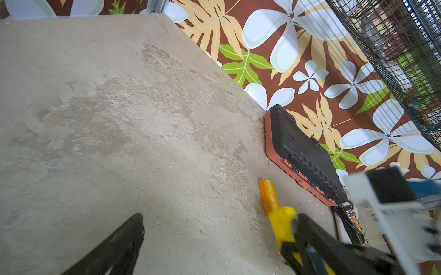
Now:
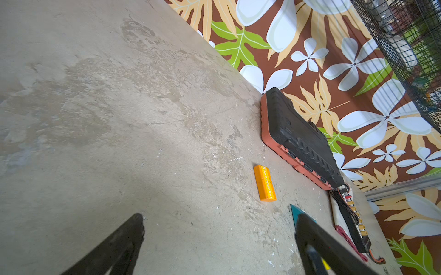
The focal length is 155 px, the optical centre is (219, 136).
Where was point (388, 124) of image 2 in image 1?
[390, 142]
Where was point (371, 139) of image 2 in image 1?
[374, 156]
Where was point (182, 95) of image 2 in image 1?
[193, 110]
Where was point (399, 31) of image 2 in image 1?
[392, 58]
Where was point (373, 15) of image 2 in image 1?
[367, 43]
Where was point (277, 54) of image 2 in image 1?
[280, 74]
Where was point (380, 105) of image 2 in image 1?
[381, 124]
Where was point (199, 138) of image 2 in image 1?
[207, 150]
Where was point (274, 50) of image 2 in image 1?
[277, 70]
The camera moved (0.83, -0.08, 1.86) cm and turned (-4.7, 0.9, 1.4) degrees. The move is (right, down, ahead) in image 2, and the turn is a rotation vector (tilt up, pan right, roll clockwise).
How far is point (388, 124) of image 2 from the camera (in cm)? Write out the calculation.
Match in image 1: (390, 142)
Lens distortion: small
Corrected for the turn = (390, 142) rotated by (4.7, -0.9, -1.4) degrees = (385, 125)
Shift in x = 385 - 388 = -3 px, too small to triangulate
Depth ≈ 53.5 cm
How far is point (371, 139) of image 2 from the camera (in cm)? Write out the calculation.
Match in image 1: (374, 156)
Lens distortion: small
Corrected for the turn = (374, 156) rotated by (4.7, -0.9, -1.4) degrees = (369, 139)
Shift in x = 369 - 371 = -2 px, too small to triangulate
Depth ≈ 58.2 cm
